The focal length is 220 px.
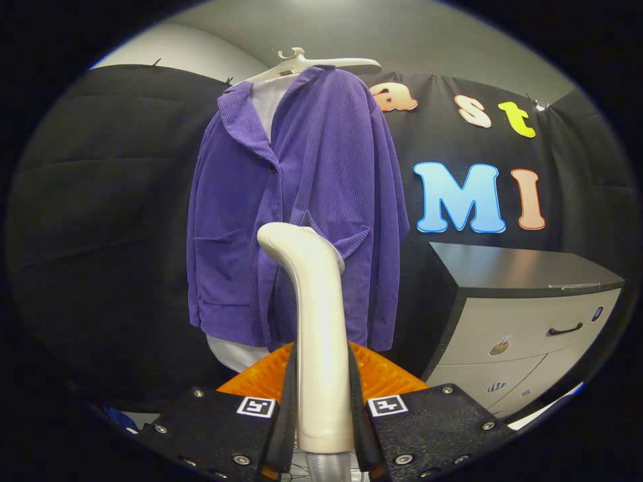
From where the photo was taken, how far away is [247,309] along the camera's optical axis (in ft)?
1.08

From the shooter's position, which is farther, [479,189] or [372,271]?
[479,189]

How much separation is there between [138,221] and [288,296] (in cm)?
77.9

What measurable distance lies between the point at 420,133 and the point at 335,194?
73.3 cm

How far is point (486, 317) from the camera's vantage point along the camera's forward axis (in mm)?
210

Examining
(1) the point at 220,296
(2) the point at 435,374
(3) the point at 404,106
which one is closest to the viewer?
(2) the point at 435,374

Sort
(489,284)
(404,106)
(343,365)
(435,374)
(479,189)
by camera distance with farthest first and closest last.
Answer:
1. (404,106)
2. (479,189)
3. (435,374)
4. (489,284)
5. (343,365)

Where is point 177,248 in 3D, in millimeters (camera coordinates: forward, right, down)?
(801, -621, 31)

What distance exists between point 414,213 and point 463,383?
25.54 inches

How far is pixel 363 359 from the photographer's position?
0.354ft

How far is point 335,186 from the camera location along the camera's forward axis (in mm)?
296

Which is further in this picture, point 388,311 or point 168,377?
point 168,377

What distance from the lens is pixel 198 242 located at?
1.207 ft

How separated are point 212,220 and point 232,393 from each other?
348 millimetres

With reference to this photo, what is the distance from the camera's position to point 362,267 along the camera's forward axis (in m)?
0.28

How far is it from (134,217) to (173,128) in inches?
20.11

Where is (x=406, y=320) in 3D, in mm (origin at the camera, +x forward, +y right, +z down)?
(718, 313, 332)

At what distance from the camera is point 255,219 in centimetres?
32.6

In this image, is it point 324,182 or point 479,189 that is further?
point 479,189

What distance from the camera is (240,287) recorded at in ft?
1.10

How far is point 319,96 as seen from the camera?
286 mm

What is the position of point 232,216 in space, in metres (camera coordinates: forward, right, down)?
(0.345, -0.148, -0.048)

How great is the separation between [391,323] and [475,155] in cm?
82.9
